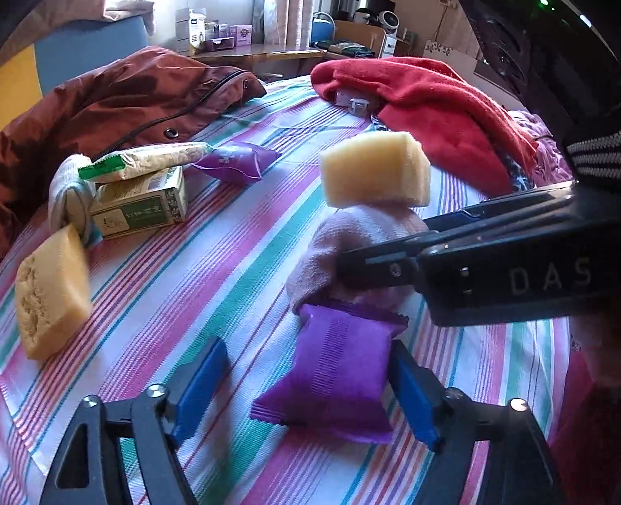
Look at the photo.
Is the separation between pixel x=442, y=360 and the camera under 0.06 meters?
[A] No
[B] Yes
Answer: [A]
Checking: how far is pixel x=340, y=363 from my camera right now?
[A] 0.182 meters
[B] 0.086 meters
Answer: [B]
Between pixel x=340, y=363 and pixel x=205, y=83, how far is it?
[A] 0.333 meters
[B] 0.167 meters
Answer: [A]
quick q: pixel x=260, y=239 farther from cam than pixel x=404, y=164?
[A] No
[B] Yes
Answer: [B]
Tell me how far into the scene pixel x=205, y=83 sits, measured from the camera.
[A] 2.344 meters
[B] 0.519 meters
[C] 0.244 meters
[D] 1.102 meters
Answer: [C]
I'd like the distance from the camera to pixel x=474, y=109.
[A] 0.217 meters
[B] 0.377 meters
Answer: [A]
